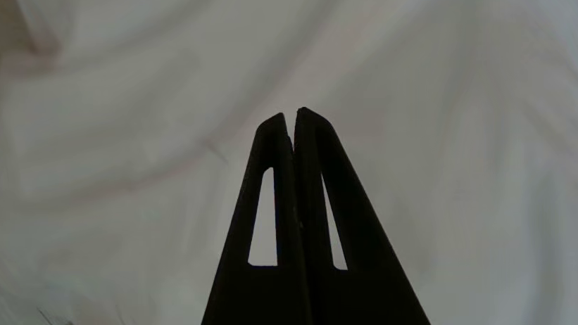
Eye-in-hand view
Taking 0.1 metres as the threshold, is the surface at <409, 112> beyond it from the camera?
yes
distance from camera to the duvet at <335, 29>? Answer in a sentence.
The distance from the camera to the duvet at <335, 29> comes out to 0.230 metres.
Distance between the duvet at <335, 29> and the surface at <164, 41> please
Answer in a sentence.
The duvet at <335, 29> and the surface at <164, 41> are 0.085 metres apart.
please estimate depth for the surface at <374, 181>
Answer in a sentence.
The surface at <374, 181> has a depth from the camera of 0.242 metres.
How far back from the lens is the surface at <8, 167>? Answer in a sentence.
The distance from the camera to the surface at <8, 167> comes out to 0.222 metres.
